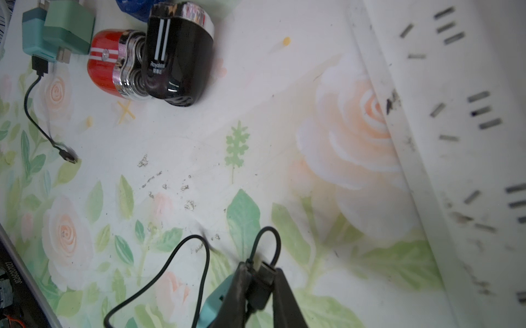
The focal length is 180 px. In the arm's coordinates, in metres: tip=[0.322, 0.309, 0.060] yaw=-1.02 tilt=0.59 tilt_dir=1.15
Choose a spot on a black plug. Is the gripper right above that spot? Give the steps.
Black plug: at (260, 287)
Where the gripper would land: (259, 276)
Gap right in the picture ≈ 0.003 m
Gap up in the picture ≈ -0.003 m
Picture right, in the arm's axes = (cos(yaw), sin(yaw)) = (cos(-1.02), sin(-1.02)) = (0.523, -0.852)
Picture up, in the arm's axes = (-sin(yaw), cos(yaw)) = (0.852, 0.523)
Move = gap right × picture right + gap up × picture up = 0.003 × (0.523, -0.852) + (-0.003) × (0.852, 0.523) = (-0.001, -0.004) m
New position = tip + move = (0.322, 0.309) + (-0.001, -0.004) = (0.321, 0.305) m
Distance to move = √((-0.001)² + (-0.004)²) = 0.004 m
Lined up (within 0.02 m)? 0.004 < 0.02, so yes
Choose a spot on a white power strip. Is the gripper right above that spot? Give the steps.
White power strip: at (455, 156)
Where the gripper would land: (259, 276)
Gap right in the picture ≈ 0.091 m
Gap up in the picture ≈ 0.058 m
Picture right, in the arm's axes = (cos(yaw), sin(yaw)) = (cos(-1.02), sin(-1.02)) = (0.523, -0.852)
Picture up, in the arm's axes = (-sin(yaw), cos(yaw)) = (0.852, 0.523)
Move = gap right × picture right + gap up × picture up = 0.091 × (0.523, -0.852) + 0.058 × (0.852, 0.523) = (0.097, -0.047) m
New position = tip + move = (0.322, 0.309) + (0.097, -0.047) = (0.419, 0.262) m
Distance to move = √(0.097² + (-0.047)²) = 0.108 m
Lined up (within 0.02 m)? 0.108 ≥ 0.02, so no
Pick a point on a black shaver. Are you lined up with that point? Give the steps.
Black shaver: at (179, 57)
Where the gripper would land: (259, 276)
Gap right in the picture ≈ -0.074 m
Gap up in the picture ≈ 0.134 m
Picture right, in the arm's axes = (cos(yaw), sin(yaw)) = (cos(-1.02), sin(-1.02)) = (0.523, -0.852)
Picture up, in the arm's axes = (-sin(yaw), cos(yaw)) = (0.852, 0.523)
Move = gap right × picture right + gap up × picture up = -0.074 × (0.523, -0.852) + 0.134 × (0.852, 0.523) = (0.075, 0.133) m
New position = tip + move = (0.322, 0.309) + (0.075, 0.133) = (0.397, 0.442) m
Distance to move = √(0.075² + 0.133²) = 0.153 m
Lined up (within 0.02 m)? 0.153 ≥ 0.02, so no
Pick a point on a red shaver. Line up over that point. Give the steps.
Red shaver: at (103, 62)
Where the gripper would land: (259, 276)
Gap right in the picture ≈ -0.156 m
Gap up in the picture ≈ 0.143 m
Picture right, in the arm's axes = (cos(yaw), sin(yaw)) = (cos(-1.02), sin(-1.02)) = (0.523, -0.852)
Picture up, in the arm's axes = (-sin(yaw), cos(yaw)) = (0.852, 0.523)
Move = gap right × picture right + gap up × picture up = -0.156 × (0.523, -0.852) + 0.143 × (0.852, 0.523) = (0.040, 0.208) m
New position = tip + move = (0.322, 0.309) + (0.040, 0.208) = (0.362, 0.517) m
Distance to move = √(0.040² + 0.208²) = 0.212 m
Lined up already (within 0.02 m)? 0.212 ≥ 0.02, so no
